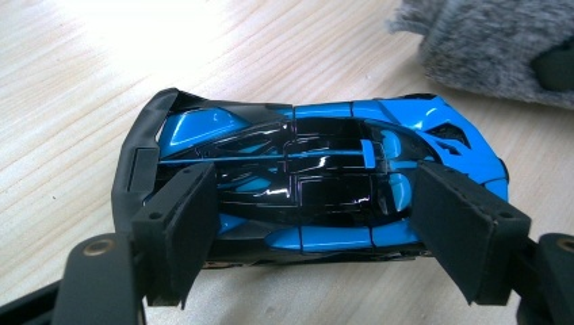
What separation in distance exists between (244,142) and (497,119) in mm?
137

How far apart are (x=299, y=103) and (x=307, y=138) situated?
63 millimetres

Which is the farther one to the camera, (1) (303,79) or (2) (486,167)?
(1) (303,79)

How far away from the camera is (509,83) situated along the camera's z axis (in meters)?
0.134

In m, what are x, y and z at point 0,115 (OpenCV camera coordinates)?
(-0.155, -0.025, 0.158)

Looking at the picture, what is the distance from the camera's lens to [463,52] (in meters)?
0.132

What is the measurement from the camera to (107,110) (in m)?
0.159

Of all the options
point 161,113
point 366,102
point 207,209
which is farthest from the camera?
point 366,102

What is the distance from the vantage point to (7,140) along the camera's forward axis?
0.151 metres

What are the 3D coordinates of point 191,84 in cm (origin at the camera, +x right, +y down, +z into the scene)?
(-5.4, -4.4, 16.6)

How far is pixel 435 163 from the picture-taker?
90 millimetres

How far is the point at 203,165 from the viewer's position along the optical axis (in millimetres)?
90

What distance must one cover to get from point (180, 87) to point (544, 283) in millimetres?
168

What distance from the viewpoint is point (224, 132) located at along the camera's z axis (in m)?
0.102

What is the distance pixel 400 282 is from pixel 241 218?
0.072 meters

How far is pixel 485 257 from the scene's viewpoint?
2.60 inches

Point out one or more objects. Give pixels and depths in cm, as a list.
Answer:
- blue toy car (305, 183): 9.5 cm
- table (81, 41): 18.3 cm

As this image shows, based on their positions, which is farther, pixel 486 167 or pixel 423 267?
pixel 423 267
